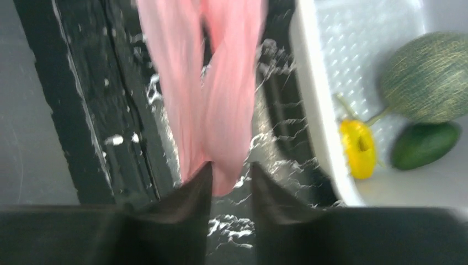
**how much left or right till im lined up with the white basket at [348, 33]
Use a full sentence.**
Compared with the fingertips, the white basket sits off to the side by 18.8 centimetres to the right.

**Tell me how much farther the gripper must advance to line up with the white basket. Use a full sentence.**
In the pointing direction, the distance still to close between the jaws and the white basket is 28.4 centimetres.

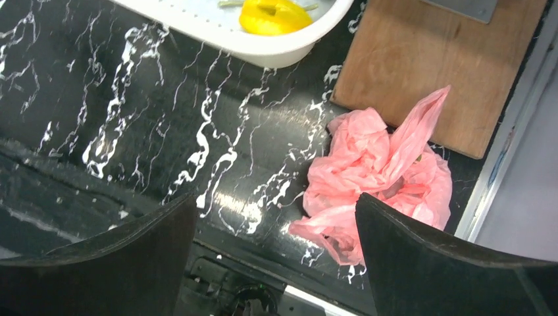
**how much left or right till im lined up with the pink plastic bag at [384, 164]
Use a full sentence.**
Compared with the fingertips, the pink plastic bag sits off to the side by 12.6 centimetres to the right.

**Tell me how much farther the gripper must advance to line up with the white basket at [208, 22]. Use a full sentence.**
In the pointing direction, the distance still to close between the jaws and the white basket is 17.4 centimetres.

